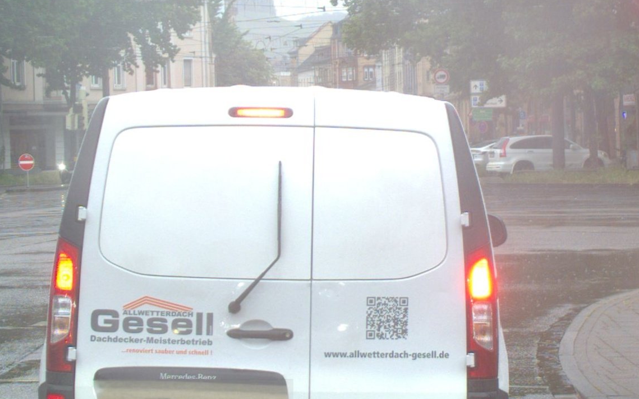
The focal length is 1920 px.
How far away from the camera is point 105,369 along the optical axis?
688 centimetres

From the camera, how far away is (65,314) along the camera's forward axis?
6902 millimetres

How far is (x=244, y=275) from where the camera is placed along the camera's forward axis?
6874 millimetres

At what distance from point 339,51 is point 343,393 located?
47.6 inches

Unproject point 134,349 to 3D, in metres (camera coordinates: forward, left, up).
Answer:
(6.94, 0.67, -0.54)

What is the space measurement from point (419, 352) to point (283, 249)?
0.61 m

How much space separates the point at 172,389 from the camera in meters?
6.87

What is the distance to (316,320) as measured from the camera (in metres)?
6.84

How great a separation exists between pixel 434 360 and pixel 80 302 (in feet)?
4.23

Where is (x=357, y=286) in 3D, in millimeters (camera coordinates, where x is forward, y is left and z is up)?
(6853, -134, -308)

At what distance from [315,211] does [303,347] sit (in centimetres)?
48

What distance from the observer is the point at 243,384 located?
270 inches

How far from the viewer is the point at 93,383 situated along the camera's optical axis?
6.88 metres

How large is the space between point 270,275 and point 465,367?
0.77 meters

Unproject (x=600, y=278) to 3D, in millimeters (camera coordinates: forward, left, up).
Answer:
(6905, -1011, -284)

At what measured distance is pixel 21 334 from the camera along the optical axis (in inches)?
270

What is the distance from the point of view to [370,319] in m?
6.85

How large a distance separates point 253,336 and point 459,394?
758 mm
